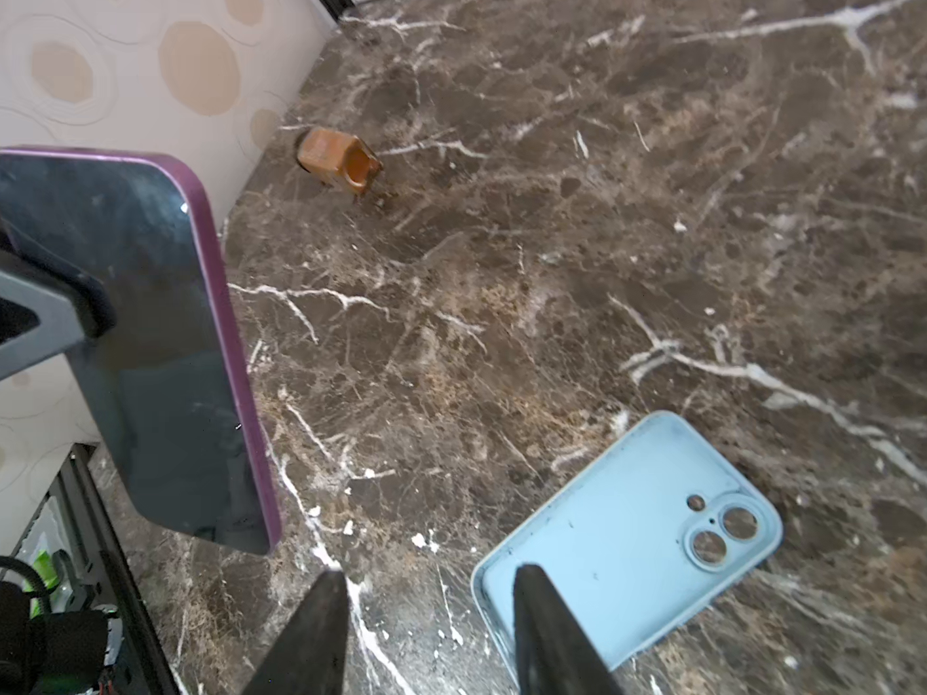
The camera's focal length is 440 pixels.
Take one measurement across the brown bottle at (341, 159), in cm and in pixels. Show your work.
True size ≈ 9.1 cm
Opposite edges: (304, 136), (373, 179)
Size in the image = √((373 - 304)² + (179 - 136)²) = 81 px
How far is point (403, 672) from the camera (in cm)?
27.0
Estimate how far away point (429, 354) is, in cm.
34.4
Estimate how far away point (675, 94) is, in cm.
30.9
